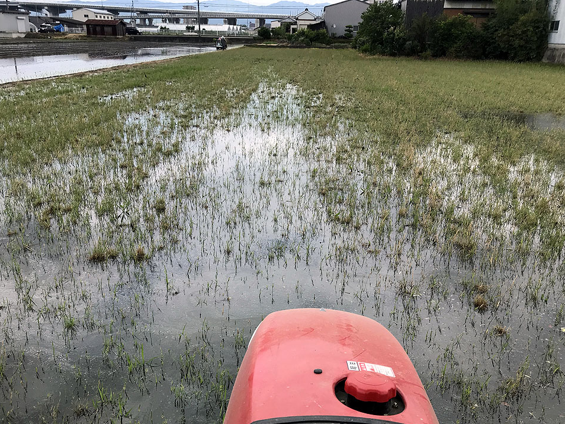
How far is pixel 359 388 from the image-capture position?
5.90ft

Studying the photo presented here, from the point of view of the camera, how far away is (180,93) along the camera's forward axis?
14861 mm

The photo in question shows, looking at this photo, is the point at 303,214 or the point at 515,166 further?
the point at 515,166

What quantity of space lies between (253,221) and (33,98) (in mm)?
10491

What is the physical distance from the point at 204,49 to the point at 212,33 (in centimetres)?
3485

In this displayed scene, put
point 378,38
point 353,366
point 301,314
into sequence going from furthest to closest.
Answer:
point 378,38 → point 301,314 → point 353,366

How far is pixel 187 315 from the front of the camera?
358cm

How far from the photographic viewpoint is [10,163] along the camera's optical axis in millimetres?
6936

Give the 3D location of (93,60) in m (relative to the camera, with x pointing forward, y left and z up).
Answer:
(26.62, 11.66, 9.38)

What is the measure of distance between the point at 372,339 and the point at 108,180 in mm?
5226

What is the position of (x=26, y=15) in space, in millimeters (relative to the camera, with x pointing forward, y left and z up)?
(52762, 31400, 24127)

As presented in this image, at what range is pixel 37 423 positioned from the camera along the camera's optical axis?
8.33 feet

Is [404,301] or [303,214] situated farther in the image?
[303,214]

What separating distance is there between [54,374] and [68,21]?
300 ft

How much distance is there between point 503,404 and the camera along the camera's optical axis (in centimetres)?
277

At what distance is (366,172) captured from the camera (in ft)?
23.3

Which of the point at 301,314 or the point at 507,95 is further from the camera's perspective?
the point at 507,95

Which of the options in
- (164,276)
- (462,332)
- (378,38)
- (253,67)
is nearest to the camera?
(462,332)

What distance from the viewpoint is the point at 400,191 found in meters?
6.30

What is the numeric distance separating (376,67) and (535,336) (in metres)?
23.0

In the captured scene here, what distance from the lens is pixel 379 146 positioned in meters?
8.48

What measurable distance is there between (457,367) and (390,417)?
5.21 ft

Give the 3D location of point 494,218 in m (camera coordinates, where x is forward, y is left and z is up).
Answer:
(5.42, -2.64, -0.09)
